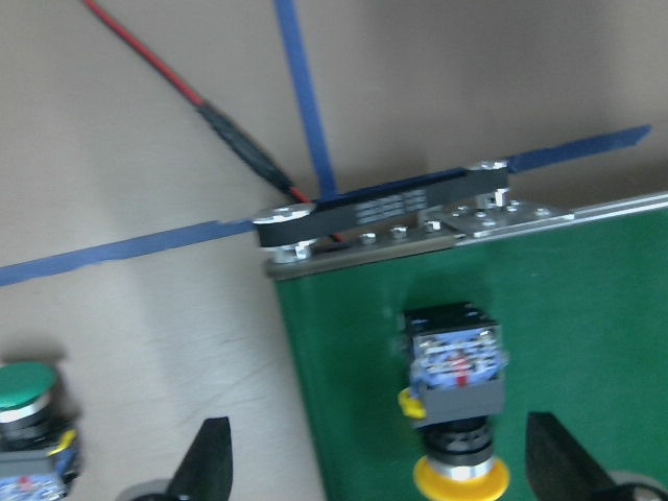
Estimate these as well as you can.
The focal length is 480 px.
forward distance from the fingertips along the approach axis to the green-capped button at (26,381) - 0.090 m
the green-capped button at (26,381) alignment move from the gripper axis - Left: 0.176 m; down: 0.021 m
